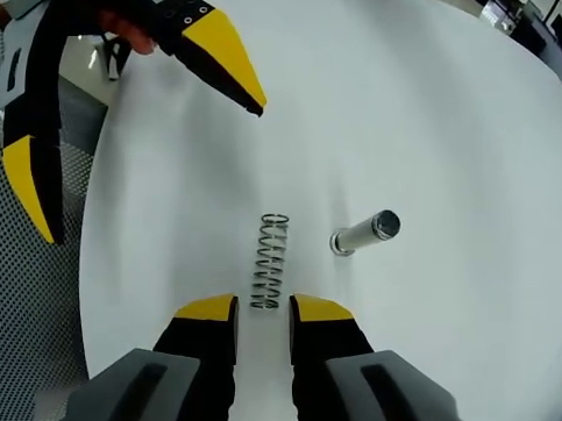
Tell me how far into the scene the loose spring sits, measured from the camera. I need it in inches. Answer: 5.4
